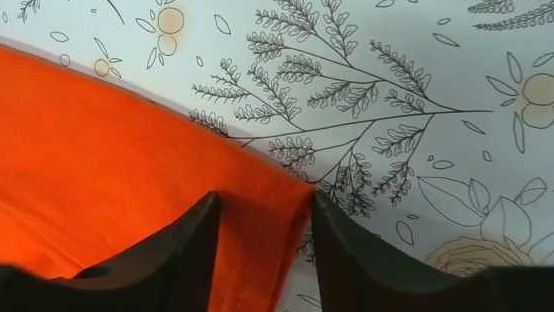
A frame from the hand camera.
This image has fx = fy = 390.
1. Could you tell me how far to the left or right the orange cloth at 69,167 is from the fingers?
left by 0.092 meters
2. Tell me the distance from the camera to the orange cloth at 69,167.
0.184 meters
